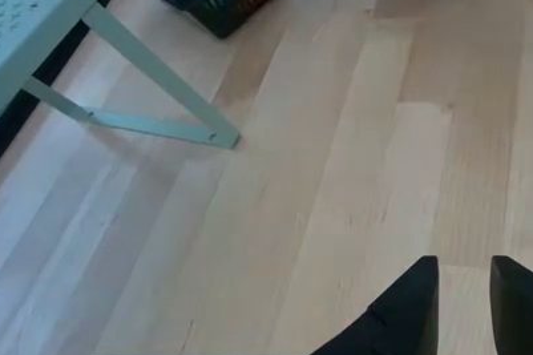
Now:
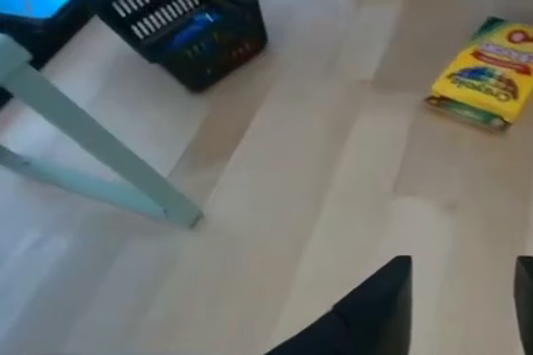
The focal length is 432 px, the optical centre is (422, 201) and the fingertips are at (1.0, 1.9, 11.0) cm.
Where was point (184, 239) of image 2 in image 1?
[227, 159]
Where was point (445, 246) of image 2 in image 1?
[445, 140]
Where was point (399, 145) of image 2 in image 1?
[402, 62]
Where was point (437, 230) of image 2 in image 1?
[438, 127]
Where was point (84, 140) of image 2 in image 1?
[151, 73]
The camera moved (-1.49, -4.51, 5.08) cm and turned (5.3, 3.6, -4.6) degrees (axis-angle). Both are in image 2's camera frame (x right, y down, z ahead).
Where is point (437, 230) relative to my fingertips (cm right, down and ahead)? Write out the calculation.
Match in image 1: (438, 127)
Lens distortion: small
Without the rotation = (438, 127) rotated by (-5.3, -3.6, 4.6) degrees = (415, 168)
Parallax in y = 168 − 230 = -62 px
Pixels from centre = 168 − 201 = -33 px
Depth = (focal length × move down − pixels from centre × move ahead) / parallax = (432 × (-4.51) − (-33) × 5.08) / (-62) = (-1948.32 − (-167.64)) / (-62) = -1780.68 / (-62) = 28.7 cm
Right of the camera = (x − centre x) × depth / focal length = (437 − 422) × 28.7 / 432 = 1.0 cm
Down from the camera = (y − centre y) × depth / focal length = (230 − 201) × 28.7 / 432 = 1.9 cm
From the fingertips = (right, down, depth) − fingertips = (1.0, 1.9, 28.7) − (1.0, 1.9, 11.0) = (0.0, 0.0, 17.7) cm
Would the fingertips close on that exact spot? no
